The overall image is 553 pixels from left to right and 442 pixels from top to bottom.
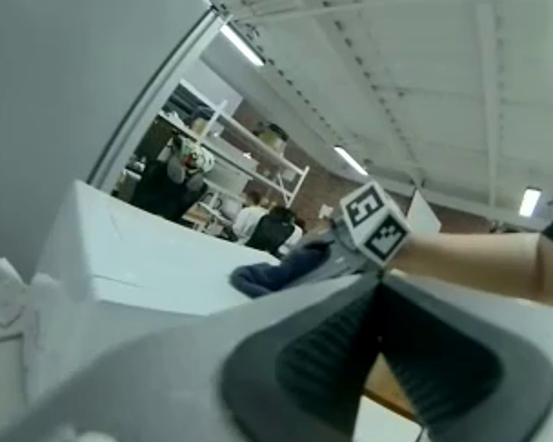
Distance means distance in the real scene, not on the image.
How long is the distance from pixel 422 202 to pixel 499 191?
2729mm

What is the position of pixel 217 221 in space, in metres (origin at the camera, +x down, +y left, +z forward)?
(0.010, 0.661, 3.246)

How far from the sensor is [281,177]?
4.294 m

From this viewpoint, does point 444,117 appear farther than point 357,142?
No

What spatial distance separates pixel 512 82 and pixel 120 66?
8.546 ft

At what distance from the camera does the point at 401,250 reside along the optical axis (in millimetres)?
359

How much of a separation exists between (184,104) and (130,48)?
118.60 inches

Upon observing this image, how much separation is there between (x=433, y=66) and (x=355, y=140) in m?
2.189

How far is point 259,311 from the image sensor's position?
91 mm

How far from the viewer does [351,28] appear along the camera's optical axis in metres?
2.044

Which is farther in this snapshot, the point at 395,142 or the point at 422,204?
the point at 395,142

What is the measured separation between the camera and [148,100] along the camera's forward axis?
0.592m

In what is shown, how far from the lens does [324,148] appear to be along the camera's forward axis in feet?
14.428

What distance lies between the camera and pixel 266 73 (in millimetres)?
3544

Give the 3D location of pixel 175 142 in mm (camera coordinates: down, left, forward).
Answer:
(-508, 719, 1908)

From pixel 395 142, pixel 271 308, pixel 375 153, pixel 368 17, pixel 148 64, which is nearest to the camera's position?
pixel 271 308

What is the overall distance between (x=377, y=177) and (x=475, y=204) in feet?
5.601

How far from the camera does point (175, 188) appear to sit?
1.955 metres

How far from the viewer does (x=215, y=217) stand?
10.589 feet

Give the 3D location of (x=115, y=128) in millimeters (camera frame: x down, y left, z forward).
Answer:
(-181, 366, 583)

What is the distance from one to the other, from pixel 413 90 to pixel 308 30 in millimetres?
1314

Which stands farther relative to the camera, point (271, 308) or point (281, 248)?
point (281, 248)

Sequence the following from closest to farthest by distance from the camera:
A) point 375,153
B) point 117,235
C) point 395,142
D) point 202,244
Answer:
point 117,235 < point 202,244 < point 395,142 < point 375,153
